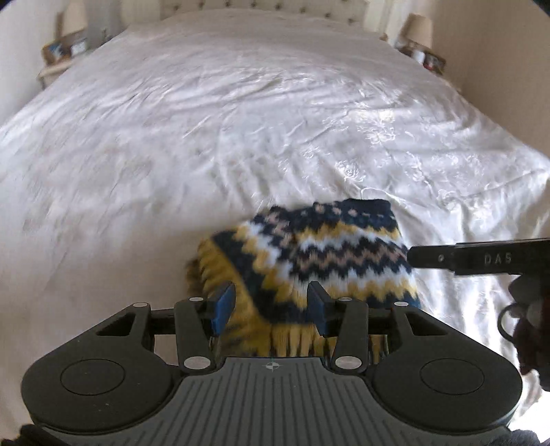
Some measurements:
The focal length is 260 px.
How far does point [277, 43] lie from the point of view of this shot?
a: 66.2 cm
b: 138.9 cm
c: 31.5 cm
d: 15.0 cm

a: 66.2 cm

How far apart are point [277, 43] and point [231, 94] in real space, point to point?
a: 178.3 cm
b: 93.0 cm
c: 25.3 cm
d: 48.5 cm

d: 48.5 cm

How far from the camera would you say point [362, 105] is?
a: 25.5 cm
b: 42.2 cm

b: 42.2 cm

How far from the camera would you say point [326, 116] is?
a: 14.9 cm
b: 57.3 cm
c: 23.4 cm
d: 36.6 cm

d: 36.6 cm

Distance of point [58, 304] from camera < 30 cm?
a: No
b: Yes

b: Yes

I wonder if point [231, 94] is further away from the camera than point [153, 263].
a: No
b: Yes

b: Yes

dist point [178, 387] to point [326, 116]?
a: 171.2 cm
b: 39.8 cm
c: 105.2 cm
d: 64.7 cm

b: 39.8 cm

